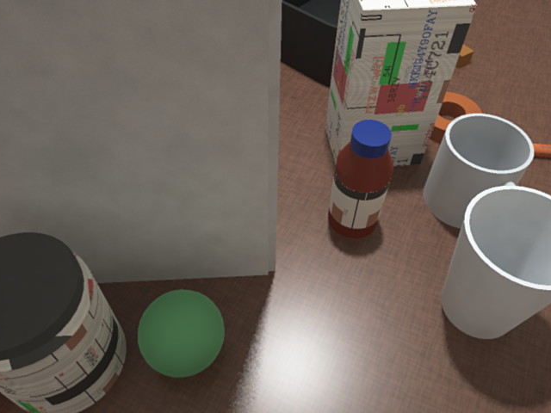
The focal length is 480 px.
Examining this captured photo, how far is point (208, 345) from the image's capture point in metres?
0.324

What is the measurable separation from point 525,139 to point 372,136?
0.488 ft

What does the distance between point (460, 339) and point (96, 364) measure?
10.54 inches

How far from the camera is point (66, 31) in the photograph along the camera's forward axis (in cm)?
22.6

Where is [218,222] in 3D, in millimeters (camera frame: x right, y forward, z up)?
(-41, 348, -12)

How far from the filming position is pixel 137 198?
0.322m

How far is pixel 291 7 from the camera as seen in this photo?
0.536m

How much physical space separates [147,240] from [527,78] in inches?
19.70

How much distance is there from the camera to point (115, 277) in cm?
39.7

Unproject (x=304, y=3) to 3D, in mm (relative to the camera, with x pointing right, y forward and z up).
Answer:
(41, 684, 290)

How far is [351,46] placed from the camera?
39.1cm

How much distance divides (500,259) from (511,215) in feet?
0.156

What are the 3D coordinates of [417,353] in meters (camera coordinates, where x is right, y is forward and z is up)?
(0.109, 0.367, -0.113)

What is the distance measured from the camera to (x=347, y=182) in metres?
0.384

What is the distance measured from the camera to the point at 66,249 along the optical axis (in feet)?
0.945

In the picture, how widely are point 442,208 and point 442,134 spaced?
10.4cm

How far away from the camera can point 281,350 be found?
0.368 metres

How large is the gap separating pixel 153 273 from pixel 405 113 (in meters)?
0.262
